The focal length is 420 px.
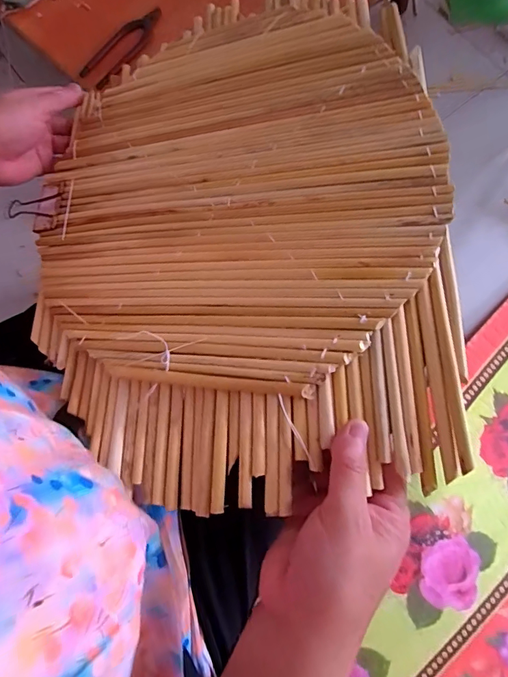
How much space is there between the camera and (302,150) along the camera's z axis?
305 millimetres

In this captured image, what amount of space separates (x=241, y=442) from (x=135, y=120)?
305 mm

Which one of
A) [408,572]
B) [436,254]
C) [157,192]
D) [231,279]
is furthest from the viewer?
[408,572]

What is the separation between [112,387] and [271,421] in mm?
122

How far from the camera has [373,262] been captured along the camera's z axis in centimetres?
27.5

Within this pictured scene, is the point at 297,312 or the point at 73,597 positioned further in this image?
the point at 297,312

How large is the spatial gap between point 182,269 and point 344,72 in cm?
19.8

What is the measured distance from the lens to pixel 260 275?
0.974ft

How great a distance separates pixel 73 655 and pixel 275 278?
8.80 inches

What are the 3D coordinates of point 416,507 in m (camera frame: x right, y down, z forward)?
(0.237, 0.242, 0.657)

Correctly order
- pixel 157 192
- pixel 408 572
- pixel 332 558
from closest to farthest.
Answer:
pixel 332 558 < pixel 157 192 < pixel 408 572

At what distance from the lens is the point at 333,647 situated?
8.54 inches

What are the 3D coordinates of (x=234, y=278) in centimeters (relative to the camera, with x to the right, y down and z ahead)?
(-1.4, -4.6, 30.3)

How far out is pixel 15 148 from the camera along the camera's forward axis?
1.120ft

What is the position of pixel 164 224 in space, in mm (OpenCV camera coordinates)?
(-74, -95, 330)

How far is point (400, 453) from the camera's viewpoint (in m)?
0.259

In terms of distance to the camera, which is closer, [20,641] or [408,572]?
[20,641]

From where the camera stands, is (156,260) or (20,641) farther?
(156,260)

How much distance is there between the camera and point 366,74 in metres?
0.297

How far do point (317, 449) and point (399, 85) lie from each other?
10.34 inches

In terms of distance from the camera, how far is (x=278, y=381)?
278 mm

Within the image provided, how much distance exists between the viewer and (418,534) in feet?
2.127

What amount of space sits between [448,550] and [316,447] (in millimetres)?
514
